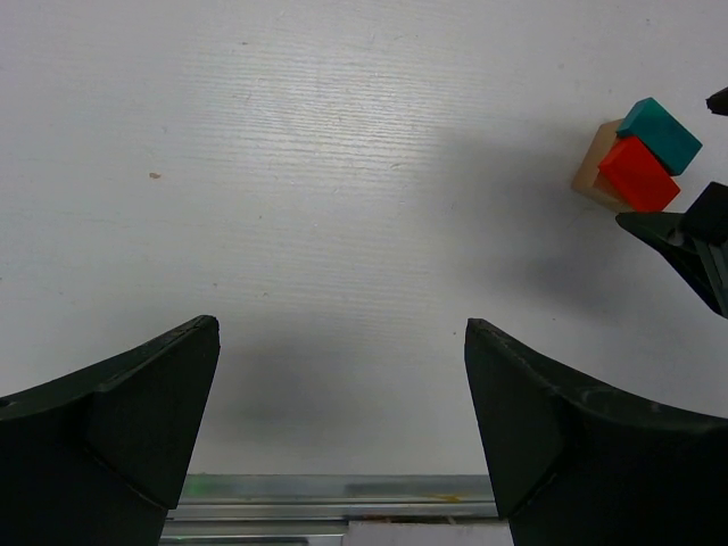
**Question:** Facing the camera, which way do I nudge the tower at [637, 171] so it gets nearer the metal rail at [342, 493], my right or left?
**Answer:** Right

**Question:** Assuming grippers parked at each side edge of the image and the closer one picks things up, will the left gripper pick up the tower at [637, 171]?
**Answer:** No

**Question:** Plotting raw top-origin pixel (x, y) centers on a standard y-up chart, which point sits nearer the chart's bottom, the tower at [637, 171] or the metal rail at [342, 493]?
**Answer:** The tower

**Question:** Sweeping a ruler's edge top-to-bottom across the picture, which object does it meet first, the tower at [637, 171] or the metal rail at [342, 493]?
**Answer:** The tower

